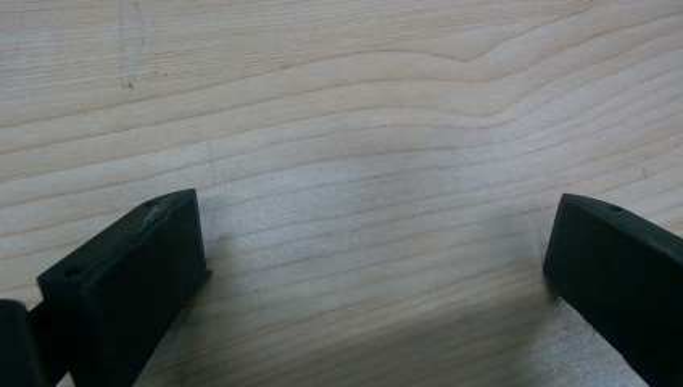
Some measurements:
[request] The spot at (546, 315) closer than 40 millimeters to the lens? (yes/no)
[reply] no
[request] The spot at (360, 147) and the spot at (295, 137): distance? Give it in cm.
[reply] about 2.1 centimeters
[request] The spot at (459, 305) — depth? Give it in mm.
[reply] about 91 millimeters
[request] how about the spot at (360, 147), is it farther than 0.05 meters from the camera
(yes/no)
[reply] yes
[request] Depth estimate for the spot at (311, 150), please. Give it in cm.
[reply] about 11.0 centimeters
